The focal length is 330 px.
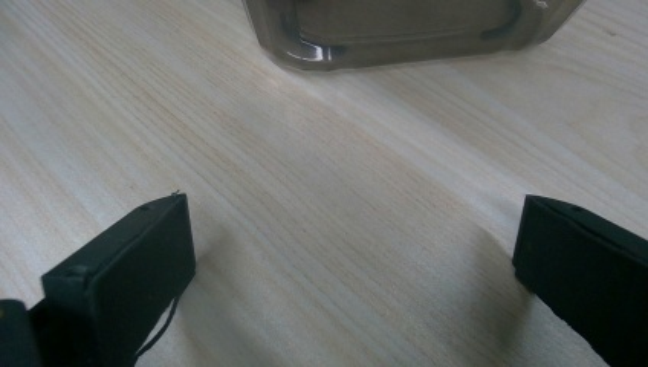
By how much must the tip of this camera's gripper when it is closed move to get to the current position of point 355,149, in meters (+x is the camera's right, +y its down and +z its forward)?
(0.002, -0.018, 0.004)

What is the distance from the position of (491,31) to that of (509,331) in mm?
118

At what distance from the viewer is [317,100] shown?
0.126 meters

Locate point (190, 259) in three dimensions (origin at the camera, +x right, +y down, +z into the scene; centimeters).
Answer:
(-3.6, 2.0, 8.9)

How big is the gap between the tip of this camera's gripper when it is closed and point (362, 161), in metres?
0.015

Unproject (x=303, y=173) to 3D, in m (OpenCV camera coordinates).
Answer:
(-0.007, -0.003, 0.112)

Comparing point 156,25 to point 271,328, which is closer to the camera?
point 271,328

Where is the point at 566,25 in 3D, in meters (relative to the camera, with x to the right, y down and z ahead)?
(0.106, -0.069, 0.144)

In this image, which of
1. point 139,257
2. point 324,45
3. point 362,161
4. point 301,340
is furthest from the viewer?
point 324,45

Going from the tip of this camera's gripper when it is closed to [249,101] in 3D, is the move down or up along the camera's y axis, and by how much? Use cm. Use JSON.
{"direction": "up", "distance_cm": 3.7}

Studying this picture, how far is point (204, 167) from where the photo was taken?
0.371 ft

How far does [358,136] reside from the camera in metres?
0.118

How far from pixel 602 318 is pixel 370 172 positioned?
6.9cm

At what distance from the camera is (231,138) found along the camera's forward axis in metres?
0.118

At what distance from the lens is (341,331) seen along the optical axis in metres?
0.090

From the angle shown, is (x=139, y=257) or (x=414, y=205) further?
(x=414, y=205)

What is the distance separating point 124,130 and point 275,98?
5.6 cm

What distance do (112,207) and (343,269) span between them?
3.01 inches

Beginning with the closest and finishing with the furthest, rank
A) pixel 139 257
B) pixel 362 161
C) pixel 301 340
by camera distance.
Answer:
pixel 139 257 → pixel 301 340 → pixel 362 161

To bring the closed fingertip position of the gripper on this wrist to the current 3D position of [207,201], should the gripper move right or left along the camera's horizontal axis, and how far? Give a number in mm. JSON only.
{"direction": "left", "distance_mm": 46}

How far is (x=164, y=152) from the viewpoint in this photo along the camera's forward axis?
11.6 cm

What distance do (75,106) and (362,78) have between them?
11.0 cm

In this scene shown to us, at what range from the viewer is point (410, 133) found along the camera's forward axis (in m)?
0.119

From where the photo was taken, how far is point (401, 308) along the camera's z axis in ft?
0.305

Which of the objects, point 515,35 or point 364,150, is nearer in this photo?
point 364,150

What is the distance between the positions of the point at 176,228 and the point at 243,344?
0.123 feet

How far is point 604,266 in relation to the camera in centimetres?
6.2
